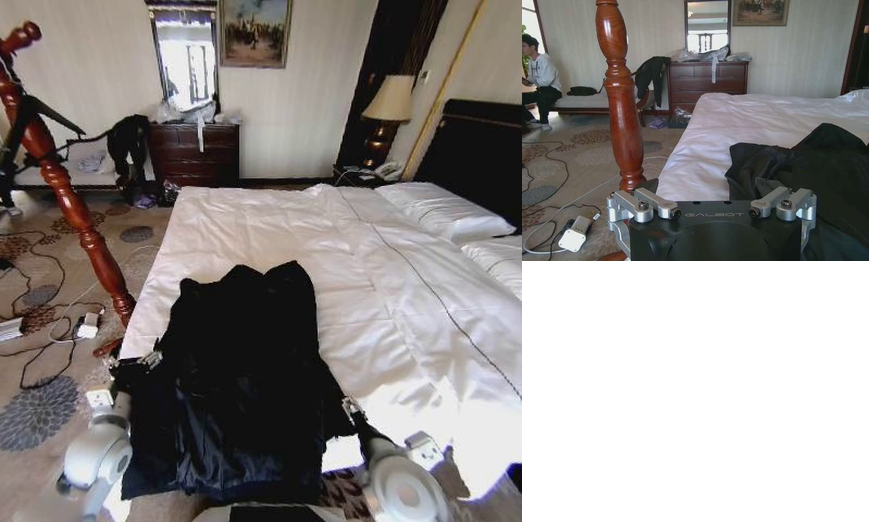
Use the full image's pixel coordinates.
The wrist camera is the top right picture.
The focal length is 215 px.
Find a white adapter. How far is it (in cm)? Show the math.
Pixel: (575, 239)
Edge pixels: (568, 228), (585, 239)
Size in the image = sqrt((585 - 568)**2 + (239 - 228)**2) = 20 px
Physical size ~ 9.7 cm
Distance from the camera = focal length * physical size / size in the image = 215 * 9.7 / 20 = 104.3 cm
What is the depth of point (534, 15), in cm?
350.6
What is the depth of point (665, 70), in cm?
314.2
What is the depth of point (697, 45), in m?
3.34
